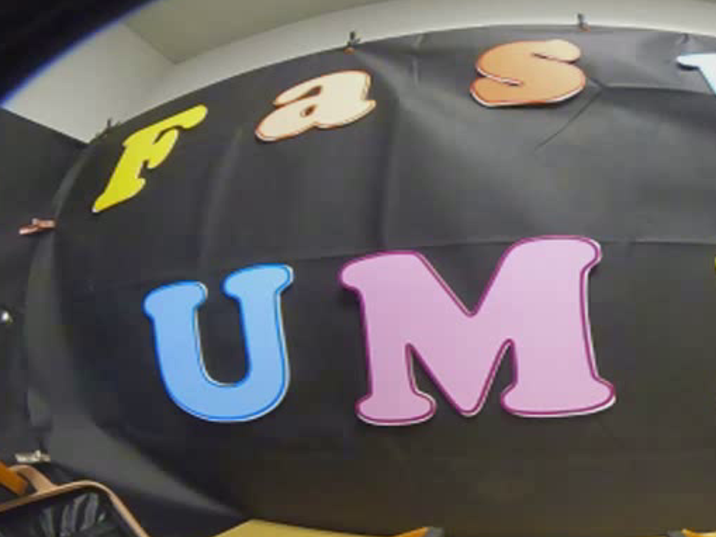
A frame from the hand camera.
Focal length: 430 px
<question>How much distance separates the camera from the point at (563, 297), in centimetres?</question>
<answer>52.5 cm</answer>
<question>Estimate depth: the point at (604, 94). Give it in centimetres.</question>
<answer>56.8 cm</answer>
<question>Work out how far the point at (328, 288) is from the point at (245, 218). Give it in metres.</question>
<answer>0.261 m</answer>
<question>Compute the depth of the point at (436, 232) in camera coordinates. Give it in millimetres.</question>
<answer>625 mm</answer>
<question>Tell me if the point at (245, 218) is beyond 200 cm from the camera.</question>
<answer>no</answer>
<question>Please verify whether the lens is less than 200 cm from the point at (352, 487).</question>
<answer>yes</answer>
